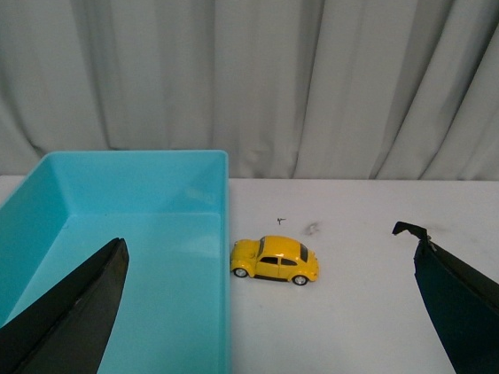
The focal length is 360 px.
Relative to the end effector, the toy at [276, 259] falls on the right.
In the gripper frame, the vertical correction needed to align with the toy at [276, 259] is 224 mm down.
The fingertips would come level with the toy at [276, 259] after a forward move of 219 mm.
